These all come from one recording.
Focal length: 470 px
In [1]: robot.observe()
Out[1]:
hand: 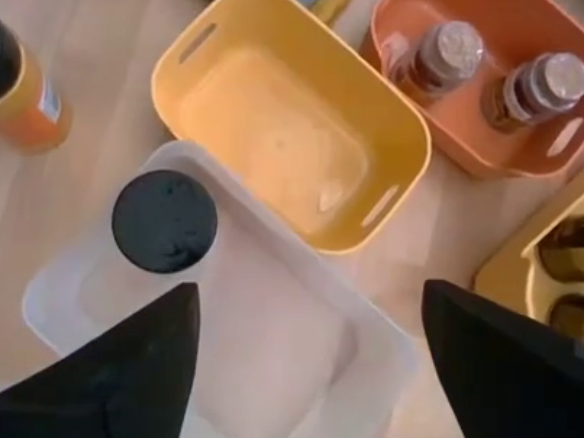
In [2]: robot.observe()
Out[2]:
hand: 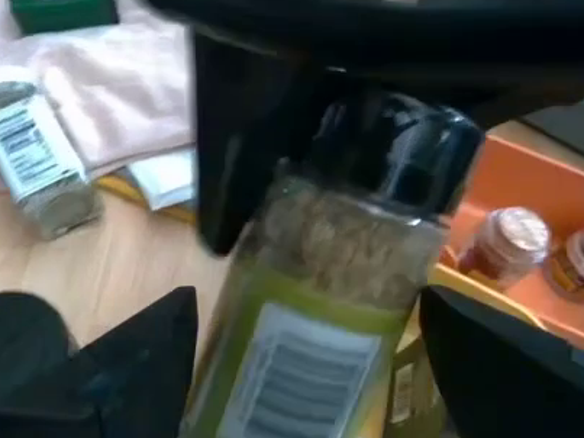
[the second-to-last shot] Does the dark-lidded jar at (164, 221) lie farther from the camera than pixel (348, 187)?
no

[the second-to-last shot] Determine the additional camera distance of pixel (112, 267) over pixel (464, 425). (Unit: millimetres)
207 mm

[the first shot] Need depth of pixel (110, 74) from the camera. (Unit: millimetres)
312 mm

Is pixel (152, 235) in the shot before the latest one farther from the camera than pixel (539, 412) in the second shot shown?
yes

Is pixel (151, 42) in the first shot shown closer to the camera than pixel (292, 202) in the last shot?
no

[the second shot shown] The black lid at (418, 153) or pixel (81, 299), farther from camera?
pixel (81, 299)

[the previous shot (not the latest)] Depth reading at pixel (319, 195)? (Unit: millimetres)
328 mm

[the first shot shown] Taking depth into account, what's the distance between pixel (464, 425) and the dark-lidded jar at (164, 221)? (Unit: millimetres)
144 mm

